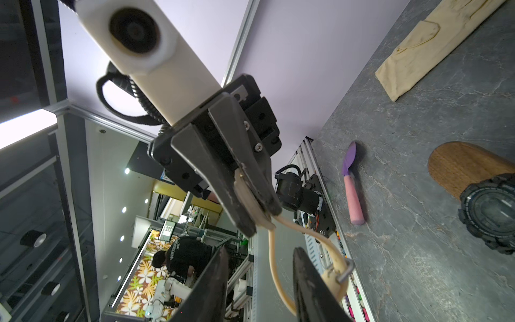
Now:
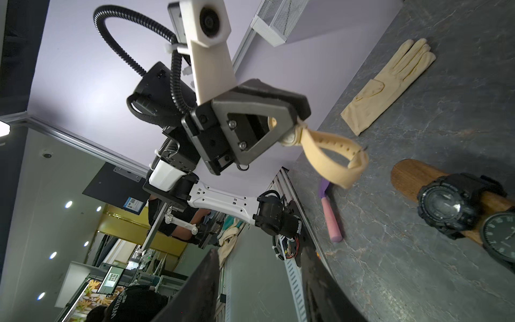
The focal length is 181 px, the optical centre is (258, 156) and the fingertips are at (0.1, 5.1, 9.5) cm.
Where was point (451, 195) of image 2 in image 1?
[513, 202]
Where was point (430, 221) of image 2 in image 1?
[474, 231]
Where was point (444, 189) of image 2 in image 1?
[504, 192]
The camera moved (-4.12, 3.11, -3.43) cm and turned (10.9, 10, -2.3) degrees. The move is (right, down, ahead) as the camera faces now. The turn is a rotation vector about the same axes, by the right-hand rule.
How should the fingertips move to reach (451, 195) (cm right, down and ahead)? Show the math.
Same point in image 1: (513, 202)
Lens distortion: small
With the camera's turn undone = (513, 202) rotated by (-10.9, -10, 2.3) degrees = (447, 236)
Disparity in y = 236 − 195 = 41 px
Pixels from centre = 236 − 156 = 80 px
Depth = (focal length × move down − pixels from centre × move ahead) / disparity = (181 × 3.11 − 80 × (-3.43)) / 41 = (562.91 − (-274.4)) / 41 = 837.31 / 41 = 20.4 cm
Right of the camera ≈ 21.8 cm
Down from the camera ≈ 4.1 cm
Offset = (right, down, depth) − fingertips = (21.8, 4.1, 20.4) − (0.1, 5.1, 9.5) = (21.7, -1.0, 10.9) cm
Is that point where the fingertips would close? no
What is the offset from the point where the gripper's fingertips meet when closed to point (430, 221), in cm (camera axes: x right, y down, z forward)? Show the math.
Same point in image 1: (474, 231)
Lens distortion: small
With the camera's turn undone = (474, 231) rotated by (-10.9, -10, 2.3) degrees = (422, 265)
Disparity in y = 265 − 221 = 44 px
Pixels from centre = 265 − 156 = 109 px
Depth = (focal length × move down − pixels from centre × move ahead) / disparity = (181 × 3.11 − 109 × (-3.43)) / 44 = (562.91 − (-373.87)) / 44 = 936.78 / 44 = 21.3 cm
Right of the camera ≈ 20.3 cm
Down from the camera ≈ 7.2 cm
Offset = (right, down, depth) − fingertips = (20.3, 7.2, 21.3) − (0.1, 5.1, 9.5) = (20.2, 2.1, 11.8) cm
Is that point where the fingertips would close? no
